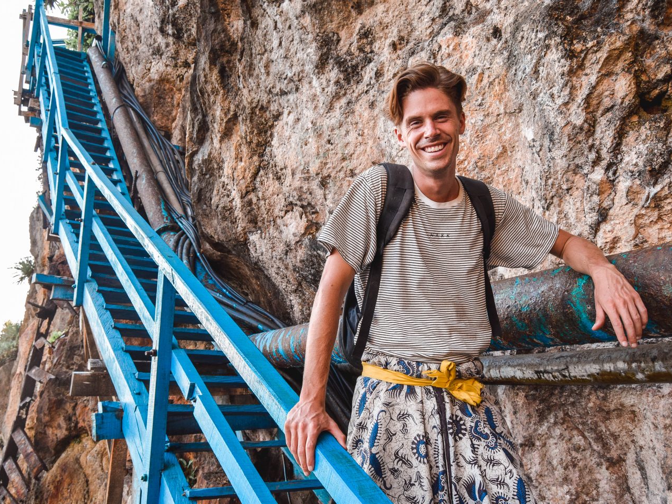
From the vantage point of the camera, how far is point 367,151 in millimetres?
3675

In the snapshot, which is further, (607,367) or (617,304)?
(607,367)

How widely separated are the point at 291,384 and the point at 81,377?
5.48ft

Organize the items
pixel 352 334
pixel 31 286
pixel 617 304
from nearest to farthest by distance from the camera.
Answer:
pixel 617 304
pixel 352 334
pixel 31 286

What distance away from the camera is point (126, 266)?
3709 mm

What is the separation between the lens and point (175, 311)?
15.1 ft

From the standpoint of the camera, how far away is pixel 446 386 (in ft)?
5.14

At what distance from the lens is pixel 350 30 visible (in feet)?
12.6

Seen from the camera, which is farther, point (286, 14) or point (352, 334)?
point (286, 14)

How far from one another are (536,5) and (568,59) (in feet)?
1.36

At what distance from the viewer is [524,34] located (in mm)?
2695

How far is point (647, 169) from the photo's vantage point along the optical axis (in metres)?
2.22

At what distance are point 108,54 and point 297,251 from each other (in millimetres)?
7119

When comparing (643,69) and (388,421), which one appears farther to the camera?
(643,69)

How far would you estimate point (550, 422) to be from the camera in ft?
7.82

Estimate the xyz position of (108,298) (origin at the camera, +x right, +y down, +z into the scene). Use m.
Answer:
(-2.00, 0.41, 4.62)

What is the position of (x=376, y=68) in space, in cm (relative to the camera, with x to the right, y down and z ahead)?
(28, -127, 368)

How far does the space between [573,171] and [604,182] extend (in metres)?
0.15

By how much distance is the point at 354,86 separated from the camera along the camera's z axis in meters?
3.81

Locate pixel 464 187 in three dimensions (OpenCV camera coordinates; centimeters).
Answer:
(44, -22, 183)

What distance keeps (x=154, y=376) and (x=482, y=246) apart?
1835mm

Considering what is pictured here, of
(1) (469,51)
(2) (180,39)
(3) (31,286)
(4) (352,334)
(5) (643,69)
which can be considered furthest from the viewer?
(3) (31,286)

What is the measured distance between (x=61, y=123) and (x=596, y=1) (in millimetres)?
5828
